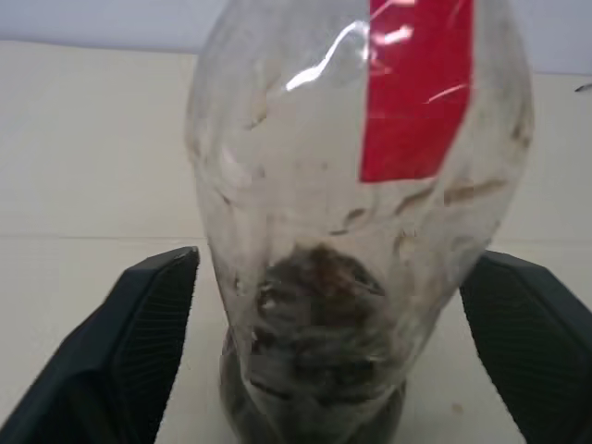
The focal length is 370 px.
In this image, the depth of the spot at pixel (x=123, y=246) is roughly 18.5cm.
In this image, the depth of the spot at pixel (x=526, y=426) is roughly 7.0cm.
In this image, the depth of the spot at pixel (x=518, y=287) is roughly 7.3cm.
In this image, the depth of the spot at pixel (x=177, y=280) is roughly 8.4cm.
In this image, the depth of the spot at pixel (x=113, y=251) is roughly 18.3cm.
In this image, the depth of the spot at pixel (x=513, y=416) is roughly 7.4cm.
